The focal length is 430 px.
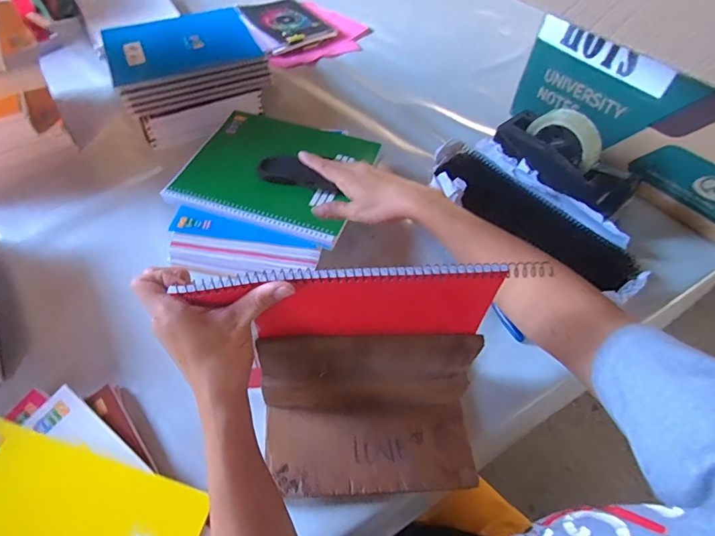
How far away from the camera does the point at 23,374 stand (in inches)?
18.81

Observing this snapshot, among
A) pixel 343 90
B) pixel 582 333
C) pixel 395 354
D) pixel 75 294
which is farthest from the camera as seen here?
pixel 343 90

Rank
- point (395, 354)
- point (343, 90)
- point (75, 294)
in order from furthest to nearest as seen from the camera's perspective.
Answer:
point (343, 90)
point (75, 294)
point (395, 354)

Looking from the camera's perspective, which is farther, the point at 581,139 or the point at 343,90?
the point at 343,90

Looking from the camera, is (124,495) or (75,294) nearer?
(124,495)

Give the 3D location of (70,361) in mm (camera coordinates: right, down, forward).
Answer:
(-347, 113, 490)

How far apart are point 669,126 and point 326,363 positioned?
0.57m

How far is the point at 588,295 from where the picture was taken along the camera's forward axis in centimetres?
37.5

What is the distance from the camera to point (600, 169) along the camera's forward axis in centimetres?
61.4

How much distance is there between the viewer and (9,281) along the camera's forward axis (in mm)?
538

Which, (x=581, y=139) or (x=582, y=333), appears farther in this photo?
(x=581, y=139)

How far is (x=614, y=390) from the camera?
326 mm

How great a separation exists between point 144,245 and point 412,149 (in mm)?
460

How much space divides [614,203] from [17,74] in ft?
2.83

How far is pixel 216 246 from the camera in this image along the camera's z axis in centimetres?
55.0

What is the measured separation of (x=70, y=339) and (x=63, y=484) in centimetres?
19.1

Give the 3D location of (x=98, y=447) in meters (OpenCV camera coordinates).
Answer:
(-0.253, 0.174, 0.396)

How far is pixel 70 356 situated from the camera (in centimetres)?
49.4

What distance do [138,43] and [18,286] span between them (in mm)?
443

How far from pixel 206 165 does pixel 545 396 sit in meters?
0.54

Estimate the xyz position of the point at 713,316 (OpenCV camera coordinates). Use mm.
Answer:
(1049, 144, 1362)

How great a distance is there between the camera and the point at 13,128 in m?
0.61

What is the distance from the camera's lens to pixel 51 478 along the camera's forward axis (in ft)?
1.24
